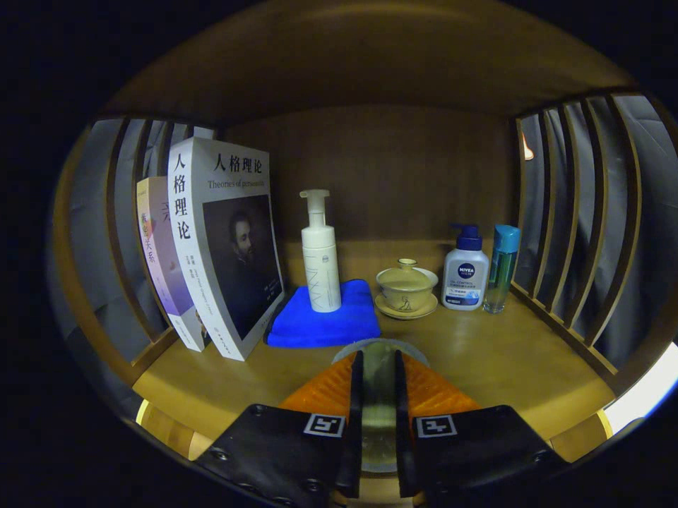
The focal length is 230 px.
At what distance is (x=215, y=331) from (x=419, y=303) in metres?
0.24

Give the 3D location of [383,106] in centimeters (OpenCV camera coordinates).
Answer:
(5.4, -27.3, 29.3)

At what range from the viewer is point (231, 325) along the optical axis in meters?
0.22

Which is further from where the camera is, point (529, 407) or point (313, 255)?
point (313, 255)

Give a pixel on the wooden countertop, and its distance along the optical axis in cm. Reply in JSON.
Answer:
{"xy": [492, 353], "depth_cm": 18.7}

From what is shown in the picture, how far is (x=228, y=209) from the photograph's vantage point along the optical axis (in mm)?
225

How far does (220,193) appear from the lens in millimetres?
208

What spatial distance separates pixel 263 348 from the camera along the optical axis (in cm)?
24.9

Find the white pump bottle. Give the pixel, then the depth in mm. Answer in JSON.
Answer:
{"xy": [320, 261], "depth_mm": 285}

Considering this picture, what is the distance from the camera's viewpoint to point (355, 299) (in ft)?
1.06

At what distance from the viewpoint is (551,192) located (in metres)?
0.19

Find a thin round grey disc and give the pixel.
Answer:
[378,346]

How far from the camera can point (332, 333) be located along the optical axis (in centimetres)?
24.8

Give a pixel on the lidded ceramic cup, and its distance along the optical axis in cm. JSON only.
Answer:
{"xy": [405, 285], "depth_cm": 26.2}

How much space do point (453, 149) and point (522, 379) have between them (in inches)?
14.61

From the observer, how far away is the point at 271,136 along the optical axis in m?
0.34

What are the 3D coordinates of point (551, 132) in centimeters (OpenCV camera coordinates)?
(26.1, -19.4, 16.0)

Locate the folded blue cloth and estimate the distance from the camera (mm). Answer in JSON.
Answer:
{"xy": [323, 328], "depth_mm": 252}

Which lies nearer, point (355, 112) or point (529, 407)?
point (529, 407)

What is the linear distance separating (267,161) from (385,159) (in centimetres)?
17.7

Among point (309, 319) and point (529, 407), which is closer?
point (529, 407)

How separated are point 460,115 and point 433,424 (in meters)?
0.43
